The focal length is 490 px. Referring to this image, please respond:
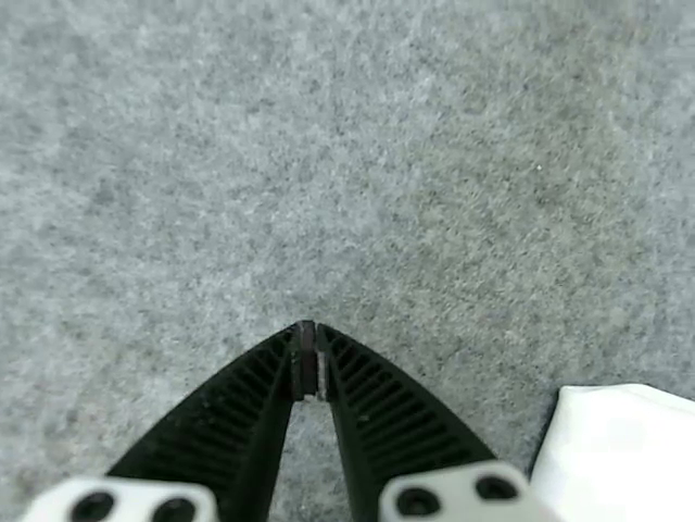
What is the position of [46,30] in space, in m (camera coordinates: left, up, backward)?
(0.065, 0.051, -0.112)

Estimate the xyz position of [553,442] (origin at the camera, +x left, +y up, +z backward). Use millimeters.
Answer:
(-64, -55, -146)

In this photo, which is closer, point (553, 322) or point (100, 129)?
point (100, 129)

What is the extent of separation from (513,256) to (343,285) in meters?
0.048

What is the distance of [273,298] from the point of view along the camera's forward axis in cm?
13.0

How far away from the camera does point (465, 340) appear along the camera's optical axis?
0.140 m

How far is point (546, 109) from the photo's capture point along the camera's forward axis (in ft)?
0.437

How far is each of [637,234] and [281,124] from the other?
0.349 ft

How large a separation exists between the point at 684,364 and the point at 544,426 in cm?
4.9

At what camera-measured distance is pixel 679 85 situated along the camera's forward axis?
139mm

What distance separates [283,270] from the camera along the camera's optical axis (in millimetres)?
129

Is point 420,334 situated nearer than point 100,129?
No

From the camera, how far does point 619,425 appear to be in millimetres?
147

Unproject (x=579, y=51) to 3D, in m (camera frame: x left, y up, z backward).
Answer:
(-0.065, 0.054, -0.132)

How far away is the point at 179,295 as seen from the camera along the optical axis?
0.414 ft

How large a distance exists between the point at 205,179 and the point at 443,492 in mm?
87

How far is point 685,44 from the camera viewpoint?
0.137 meters

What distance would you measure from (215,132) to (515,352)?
0.102m

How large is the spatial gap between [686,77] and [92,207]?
0.537 feet

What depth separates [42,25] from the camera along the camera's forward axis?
0.366ft
